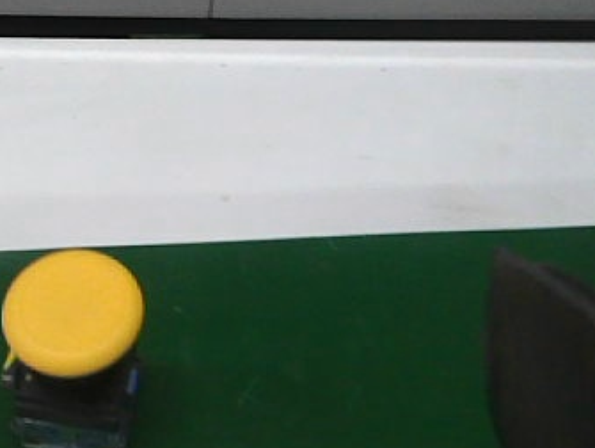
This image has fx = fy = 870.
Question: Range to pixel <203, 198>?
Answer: 17.5 inches.

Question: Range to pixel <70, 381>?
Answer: 9.7 inches.

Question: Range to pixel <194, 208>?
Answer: 17.3 inches.

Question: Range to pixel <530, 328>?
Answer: 4.2 inches.

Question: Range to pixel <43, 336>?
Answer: 9.1 inches.

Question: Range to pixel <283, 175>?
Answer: 18.1 inches.

